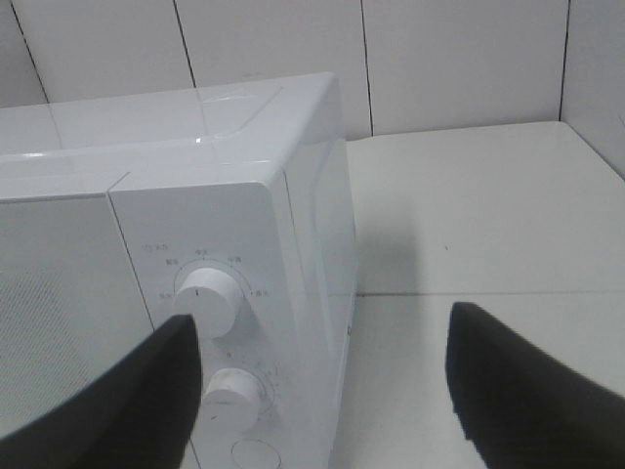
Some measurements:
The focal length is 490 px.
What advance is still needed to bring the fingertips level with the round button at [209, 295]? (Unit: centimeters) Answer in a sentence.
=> Along the tool axis, the round button at [209, 295] sits beyond the tool tip by 13.4 cm.
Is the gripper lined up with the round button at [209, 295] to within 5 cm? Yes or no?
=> no
